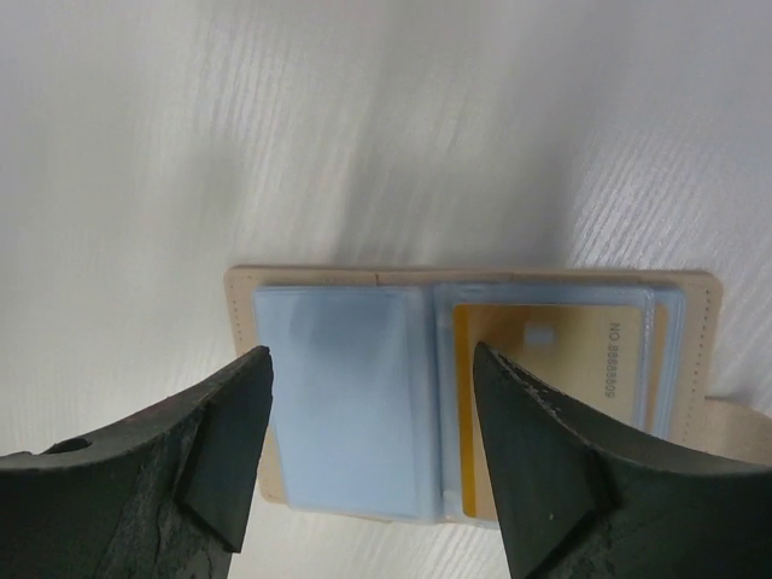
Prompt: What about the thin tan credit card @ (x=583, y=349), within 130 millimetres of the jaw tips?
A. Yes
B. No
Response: A.

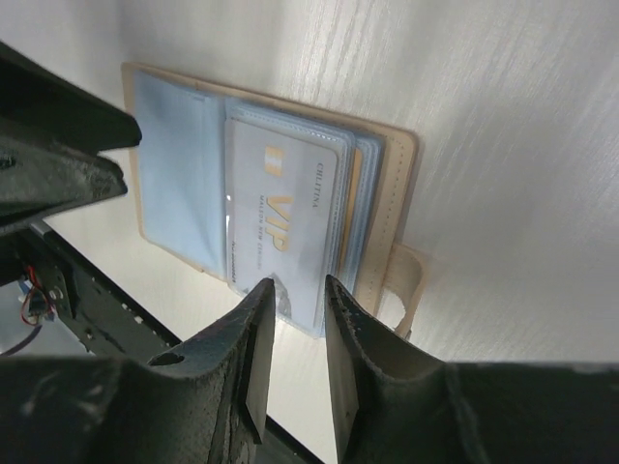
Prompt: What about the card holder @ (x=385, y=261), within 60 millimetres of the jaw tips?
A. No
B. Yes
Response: B.

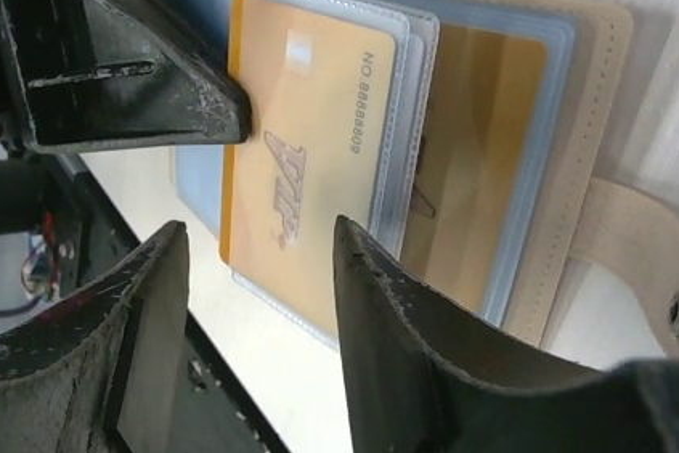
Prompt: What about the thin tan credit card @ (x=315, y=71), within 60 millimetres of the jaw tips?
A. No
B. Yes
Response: B.

